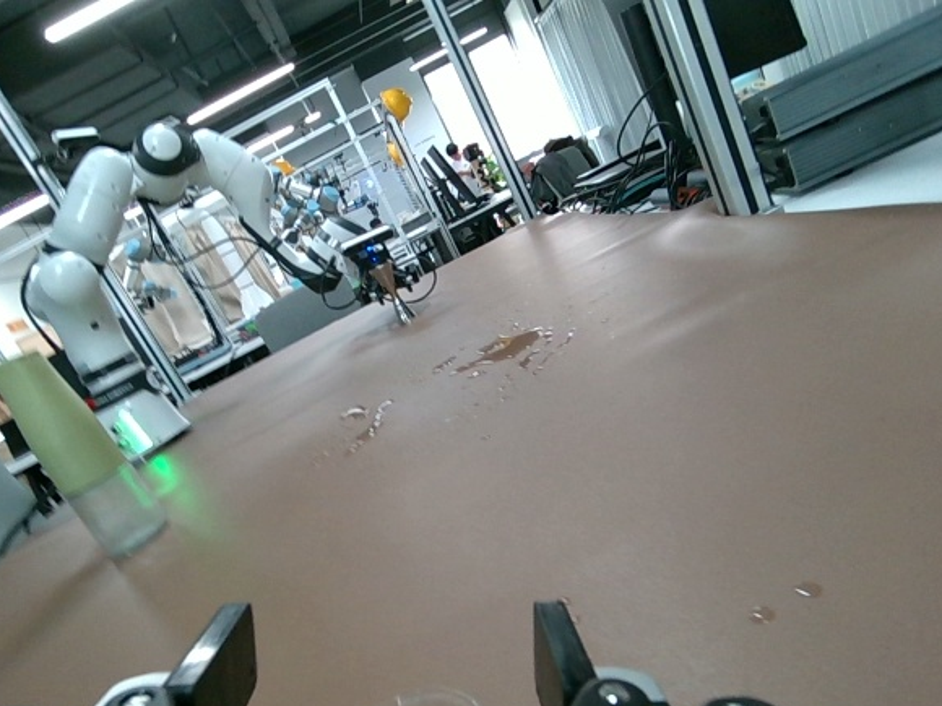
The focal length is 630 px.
Robot self-check: advance 68 mm in gripper direction; still short of the spill at <762, 615>? True or false?
false

is the spill at <762, 615> more right than the gripper fingers
True or false?
true

